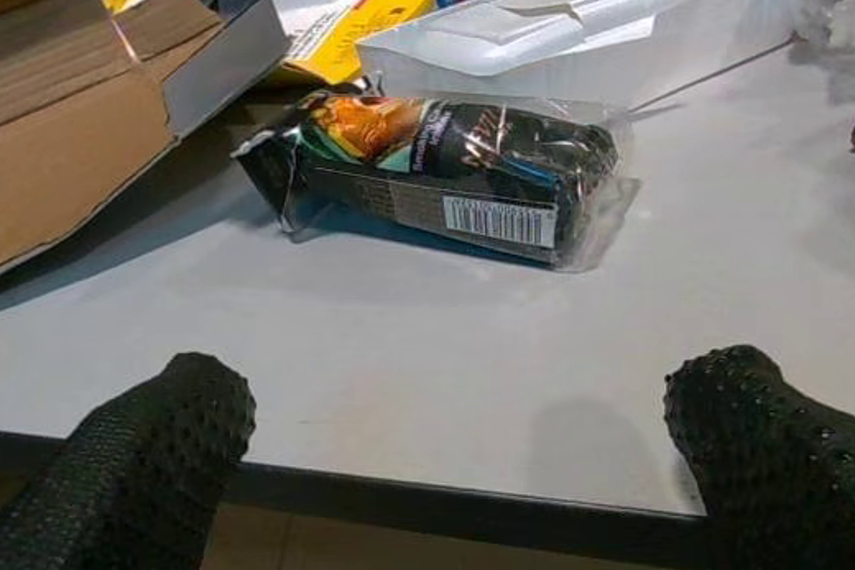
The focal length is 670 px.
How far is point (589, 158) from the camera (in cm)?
18.0
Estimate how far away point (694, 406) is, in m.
0.096
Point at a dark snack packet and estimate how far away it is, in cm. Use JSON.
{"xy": [503, 178], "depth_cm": 17.5}
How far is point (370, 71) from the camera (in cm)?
27.6
